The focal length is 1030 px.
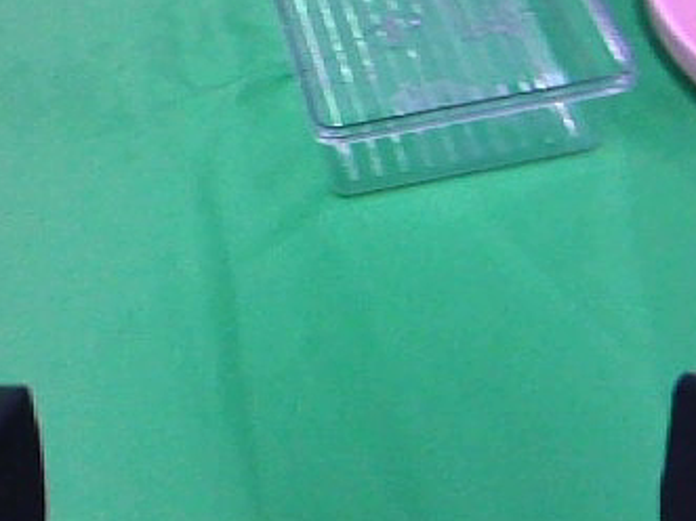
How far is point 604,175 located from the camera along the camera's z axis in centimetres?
44.0

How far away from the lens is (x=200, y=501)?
0.37 meters

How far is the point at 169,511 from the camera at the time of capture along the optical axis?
365 mm

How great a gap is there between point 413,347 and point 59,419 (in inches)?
5.20

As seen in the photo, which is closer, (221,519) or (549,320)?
(221,519)

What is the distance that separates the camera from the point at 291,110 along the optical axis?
0.46 m

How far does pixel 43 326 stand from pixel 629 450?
22.3cm

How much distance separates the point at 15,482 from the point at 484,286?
0.31m

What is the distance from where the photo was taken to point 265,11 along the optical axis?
497mm

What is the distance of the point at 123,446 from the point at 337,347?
8.5 cm

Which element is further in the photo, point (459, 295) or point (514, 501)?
point (459, 295)

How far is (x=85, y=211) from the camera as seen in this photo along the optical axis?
1.426 feet

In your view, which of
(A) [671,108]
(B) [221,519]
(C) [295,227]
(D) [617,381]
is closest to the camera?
(B) [221,519]

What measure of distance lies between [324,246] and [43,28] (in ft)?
0.61

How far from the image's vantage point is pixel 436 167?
0.44m

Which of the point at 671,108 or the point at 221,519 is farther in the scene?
the point at 671,108

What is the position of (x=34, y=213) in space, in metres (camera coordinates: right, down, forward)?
(-0.131, -0.020, 0.434)

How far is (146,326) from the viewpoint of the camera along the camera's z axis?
40.4cm

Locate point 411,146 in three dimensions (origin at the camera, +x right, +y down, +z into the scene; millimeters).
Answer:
(27, -49, 442)

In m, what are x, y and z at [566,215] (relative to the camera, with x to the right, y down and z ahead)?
(0.090, -0.019, 0.429)

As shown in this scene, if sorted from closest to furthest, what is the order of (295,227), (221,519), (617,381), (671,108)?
(221,519)
(617,381)
(295,227)
(671,108)

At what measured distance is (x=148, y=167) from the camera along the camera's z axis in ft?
1.46

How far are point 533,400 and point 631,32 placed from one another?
0.20 metres
